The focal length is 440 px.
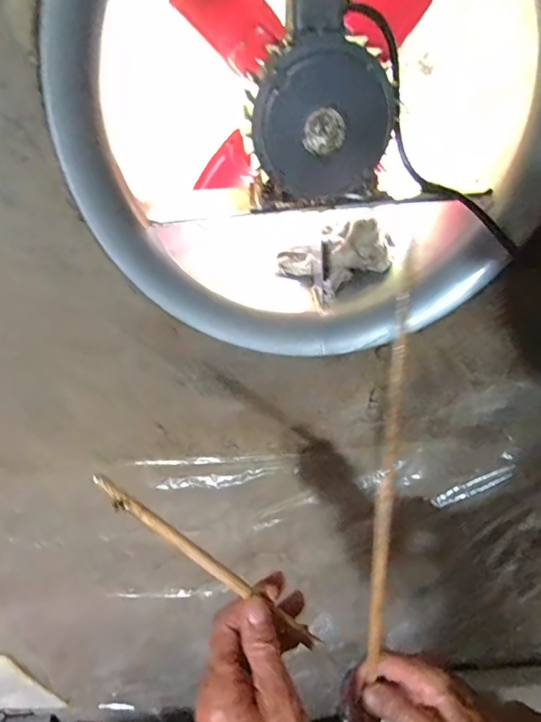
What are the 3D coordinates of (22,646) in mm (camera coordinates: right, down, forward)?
(-540, 622, 951)

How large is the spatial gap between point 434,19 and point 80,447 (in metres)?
0.62

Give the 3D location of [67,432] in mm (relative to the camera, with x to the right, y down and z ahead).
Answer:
(-248, 88, 534)

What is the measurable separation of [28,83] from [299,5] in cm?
20.8

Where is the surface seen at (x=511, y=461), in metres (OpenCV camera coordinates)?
(0.333, 0.138, 0.602)

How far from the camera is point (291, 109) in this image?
34.3 cm

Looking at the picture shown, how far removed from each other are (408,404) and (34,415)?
17.55 inches

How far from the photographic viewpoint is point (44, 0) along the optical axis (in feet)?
0.91

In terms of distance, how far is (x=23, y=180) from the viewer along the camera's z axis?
34.7cm

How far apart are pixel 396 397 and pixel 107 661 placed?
3.375 ft

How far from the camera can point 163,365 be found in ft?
1.55

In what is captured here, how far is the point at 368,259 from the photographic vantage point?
0.51 meters

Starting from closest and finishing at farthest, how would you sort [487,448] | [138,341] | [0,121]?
[0,121], [138,341], [487,448]

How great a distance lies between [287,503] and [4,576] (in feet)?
1.65

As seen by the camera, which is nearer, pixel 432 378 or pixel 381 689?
pixel 381 689

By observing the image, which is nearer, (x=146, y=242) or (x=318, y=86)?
(x=318, y=86)

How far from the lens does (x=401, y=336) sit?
0.46 metres

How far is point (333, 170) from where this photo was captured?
14.76 inches

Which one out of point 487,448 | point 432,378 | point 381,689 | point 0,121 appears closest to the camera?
point 0,121

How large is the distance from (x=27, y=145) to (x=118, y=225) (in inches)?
3.37

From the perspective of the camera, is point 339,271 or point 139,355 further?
point 339,271

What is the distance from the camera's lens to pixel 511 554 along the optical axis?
82.7 cm

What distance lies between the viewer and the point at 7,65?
30.2cm
